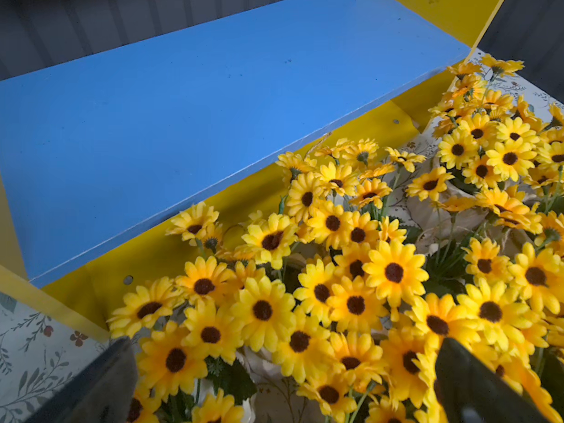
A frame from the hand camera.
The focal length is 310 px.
<question>Given the gripper's current pointing direction, how far ahead of the fingertips is the blue board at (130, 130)?
[a] 4.9 cm
[b] 9.7 cm
[c] 19.0 cm</question>
<answer>c</answer>
<question>Please say if the blue board is on the left or right of the tool.
[a] right
[b] left</question>
<answer>b</answer>
